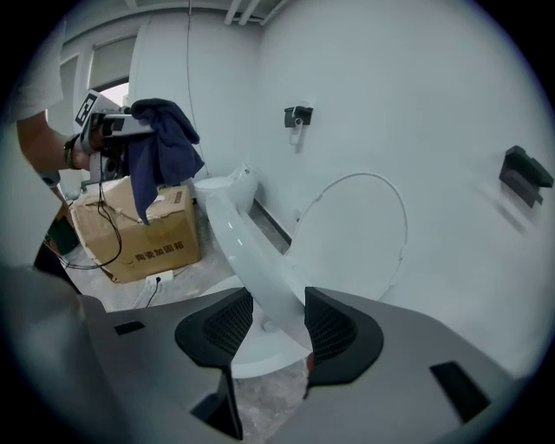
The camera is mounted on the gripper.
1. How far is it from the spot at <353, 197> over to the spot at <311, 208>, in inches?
6.0
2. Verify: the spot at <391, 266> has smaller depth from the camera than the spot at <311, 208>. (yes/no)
yes
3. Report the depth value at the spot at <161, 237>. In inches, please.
25.6
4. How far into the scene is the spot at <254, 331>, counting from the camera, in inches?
20.1
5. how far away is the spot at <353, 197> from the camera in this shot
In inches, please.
12.7
